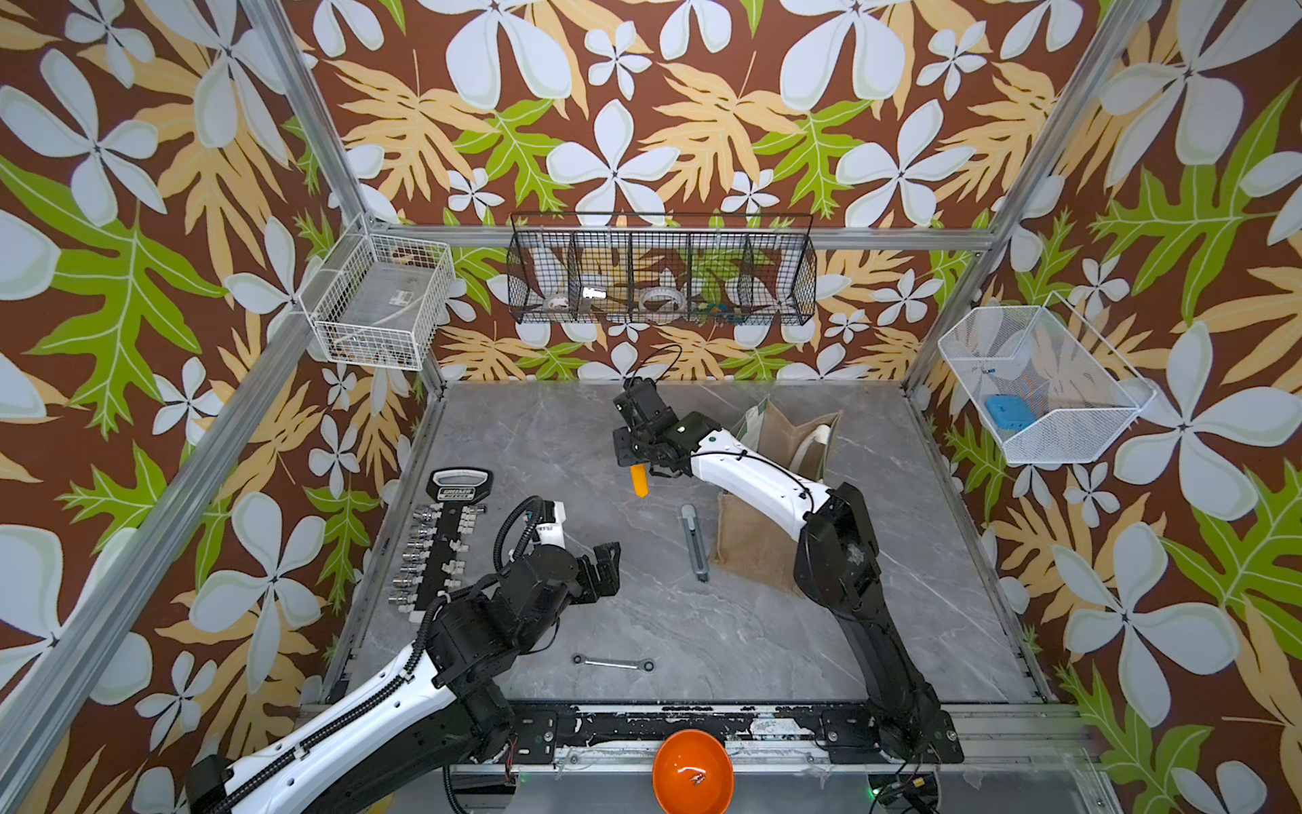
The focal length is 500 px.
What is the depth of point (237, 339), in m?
0.65
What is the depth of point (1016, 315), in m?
0.91
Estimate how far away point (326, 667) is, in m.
0.85
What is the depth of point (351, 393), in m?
0.92
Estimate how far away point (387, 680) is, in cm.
48.1
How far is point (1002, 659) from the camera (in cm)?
83.9
